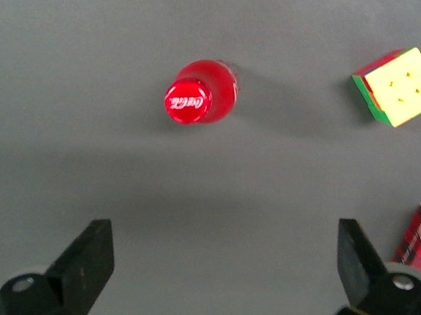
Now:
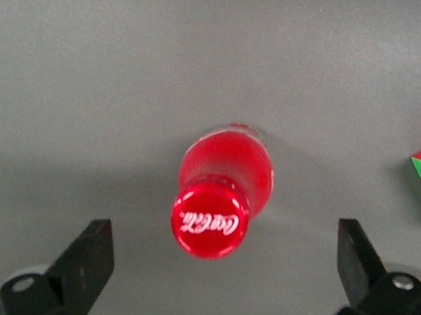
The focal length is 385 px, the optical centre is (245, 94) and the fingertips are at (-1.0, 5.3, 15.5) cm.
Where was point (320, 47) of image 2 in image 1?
out of view
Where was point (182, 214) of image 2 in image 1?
[170, 99]
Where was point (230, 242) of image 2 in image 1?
[199, 113]
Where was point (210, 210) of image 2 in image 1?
[186, 95]
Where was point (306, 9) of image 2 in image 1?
out of view
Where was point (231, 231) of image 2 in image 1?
[199, 105]
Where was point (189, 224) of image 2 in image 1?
[175, 104]
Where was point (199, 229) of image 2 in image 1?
[181, 106]
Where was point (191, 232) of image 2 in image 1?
[176, 108]
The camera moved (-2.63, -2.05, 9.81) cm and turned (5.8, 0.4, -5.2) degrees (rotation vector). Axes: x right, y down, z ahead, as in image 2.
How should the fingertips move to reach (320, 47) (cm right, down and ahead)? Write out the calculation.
Match in image 1: out of view, so can't triangulate
Estimated depth ≈ 32.2 cm
Right of the camera = (x - centre x) × depth / focal length = (320 - 245) × 32.2 / 385 = 6.3 cm
Down from the camera = (y - centre y) × depth / focal length = (47 - 94) × 32.2 / 385 = -3.9 cm
Offset = (right, down, depth) - fingertips = (6.3, -3.9, 32.2) - (-1.0, 5.3, 15.5) = (7.3, -9.2, 16.7) cm
If I closed now, would that point be between the fingertips? no
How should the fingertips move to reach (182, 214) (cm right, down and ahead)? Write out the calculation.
Match in image 1: (170, 99)
Lens distortion: small
With the camera's turn undone = (170, 99) rotated by (-5.8, -0.4, 5.2) degrees = (165, 131)
Parallax in y = 131 - 214 = -83 px
Pixels from centre = 131 - 94 = 37 px
Depth = (focal length × move down - pixels from centre × move ahead) / parallax = (385 × (-2.05) - 37 × 9.81) / (-83) = (-789.25 - 362.97) / (-83) = -1152.22 / (-83) = 13.9 cm
Right of the camera = (x - centre x) × depth / focal length = (182 - 245) × 13.9 / 385 = -2.3 cm
Down from the camera = (y - centre y) × depth / focal length = (214 - 94) × 13.9 / 385 = 4.3 cm
Offset = (right, down, depth) - fingertips = (-2.3, 4.3, 13.9) - (-1.0, 5.3, 15.5) = (-1.3, -1.0, -1.6) cm
If I closed now, would that point be between the fingertips? maybe
